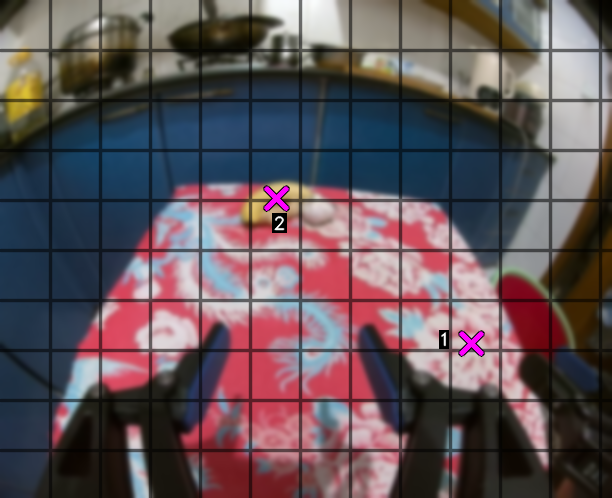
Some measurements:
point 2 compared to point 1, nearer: point 1
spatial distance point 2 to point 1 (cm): 37.0
